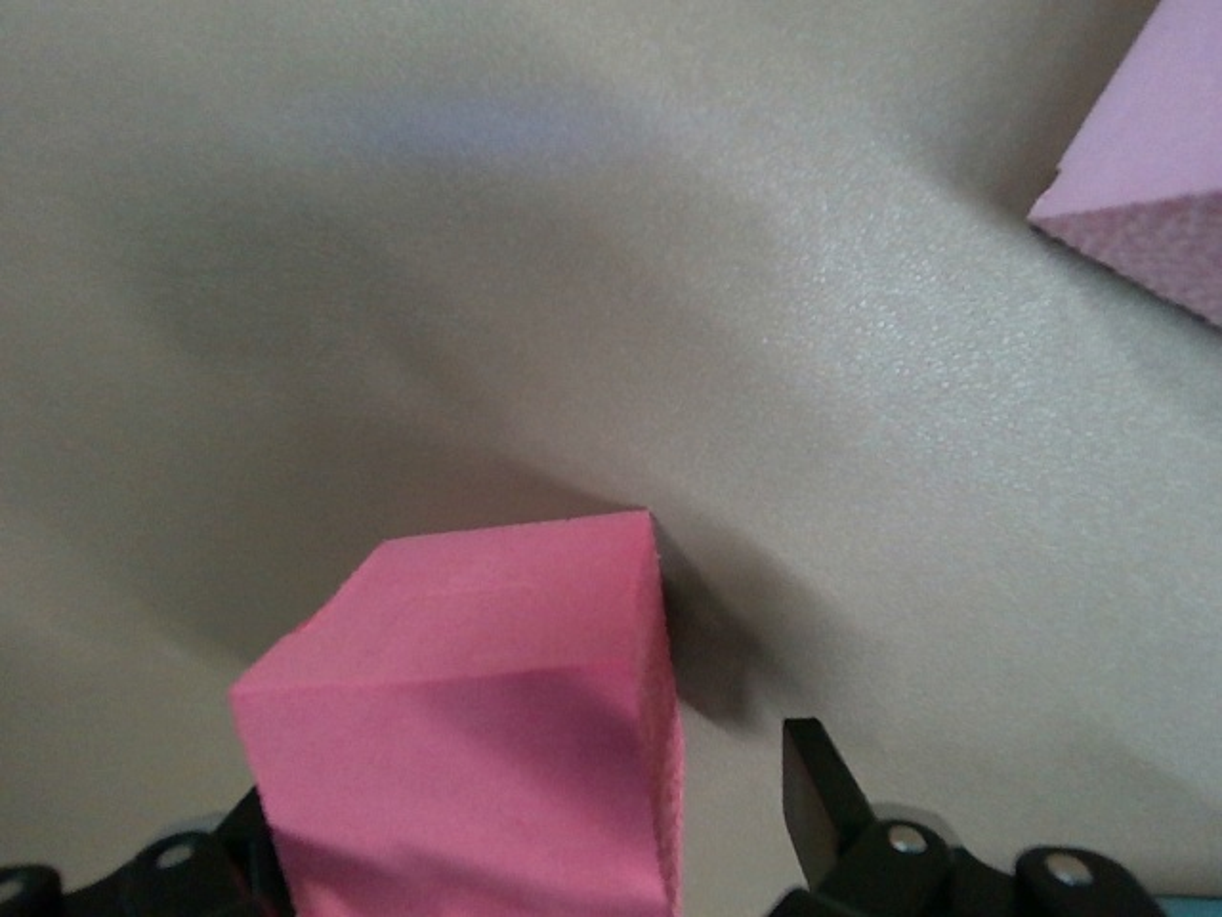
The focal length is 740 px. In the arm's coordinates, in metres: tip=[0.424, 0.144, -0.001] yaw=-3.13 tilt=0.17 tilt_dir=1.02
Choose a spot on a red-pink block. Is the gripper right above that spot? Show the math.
Red-pink block: pixel (480, 726)
Going straight down, the gripper lands at: (569, 719)
Error right in the image: about -0.003 m
Error up in the image: about 0.039 m
Image right, in the arm's axes = (cos(yaw), sin(yaw)) = (cos(-3.13), sin(-3.13)) = (-1.000, -0.012)
Image up, in the arm's axes = (-sin(yaw), cos(yaw)) = (0.012, -1.000)
Move = error right * image right + error up * image up = -0.003 * (-1.000, -0.012) + 0.039 * (0.012, -1.000) = (0.003, -0.039) m
Goal = tip + move = (0.424, 0.144) + (0.003, -0.039) = (0.427, 0.105) m
Distance to move = sqrt(0.003^2 + (-0.039)^2) = 0.039 m
Lined up (within 0.02 m)? 0.039 >= 0.02, so no
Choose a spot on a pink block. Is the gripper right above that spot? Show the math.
Pink block: pixel (1146, 172)
Going straight down, the gripper lands at: (569, 719)
Error right in the image: about 0.088 m
Error up in the image: about 0.111 m
Image right, in the arm's axes = (cos(yaw), sin(yaw)) = (cos(-3.13), sin(-3.13)) = (-1.000, -0.012)
Image up, in the arm's axes = (-sin(yaw), cos(yaw)) = (0.012, -1.000)
Move = error right * image right + error up * image up = 0.088 * (-1.000, -0.012) + 0.111 * (0.012, -1.000) = (-0.087, -0.112) m
Goal = tip + move = (0.424, 0.144) + (-0.087, -0.112) = (0.337, 0.032) m
Distance to move = sqrt((-0.087)^2 + (-0.112)^2) = 0.142 m
Lined up (within 0.02 m)? 0.142 >= 0.02, so no
